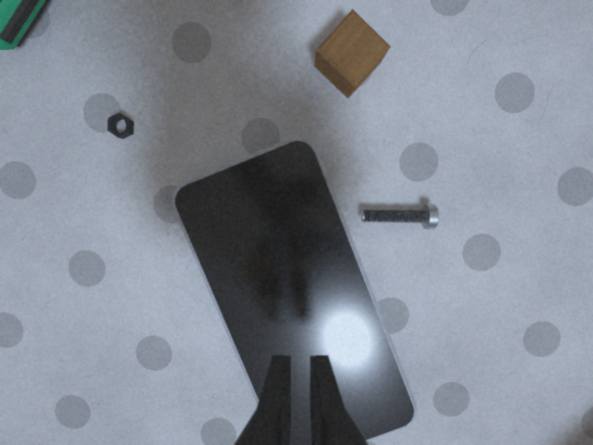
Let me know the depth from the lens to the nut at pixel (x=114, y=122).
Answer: The depth is 15.6 cm.
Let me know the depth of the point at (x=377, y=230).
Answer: The depth is 16.2 cm.
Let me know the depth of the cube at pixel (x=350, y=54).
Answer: The depth is 13.4 cm.
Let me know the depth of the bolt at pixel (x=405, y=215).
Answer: The depth is 15.3 cm.
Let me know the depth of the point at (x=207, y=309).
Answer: The depth is 16.6 cm.
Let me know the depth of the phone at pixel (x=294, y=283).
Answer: The depth is 15.6 cm.
